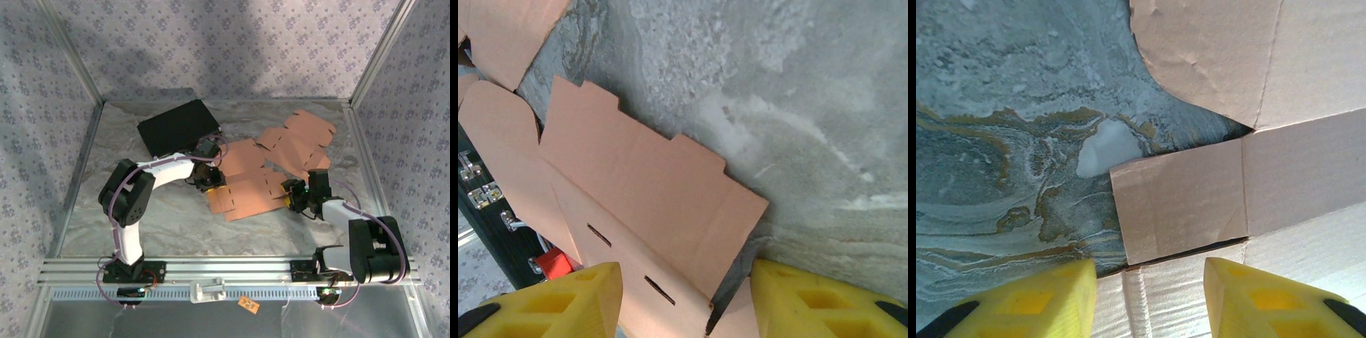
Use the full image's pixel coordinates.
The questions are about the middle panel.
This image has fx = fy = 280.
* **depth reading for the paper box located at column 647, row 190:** 0.097 m
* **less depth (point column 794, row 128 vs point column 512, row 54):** Point column 794, row 128
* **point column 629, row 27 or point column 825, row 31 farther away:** Point column 629, row 27
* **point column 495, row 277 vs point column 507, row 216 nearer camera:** Point column 507, row 216
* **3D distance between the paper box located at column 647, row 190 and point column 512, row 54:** 0.122 m
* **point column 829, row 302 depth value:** 0.071 m
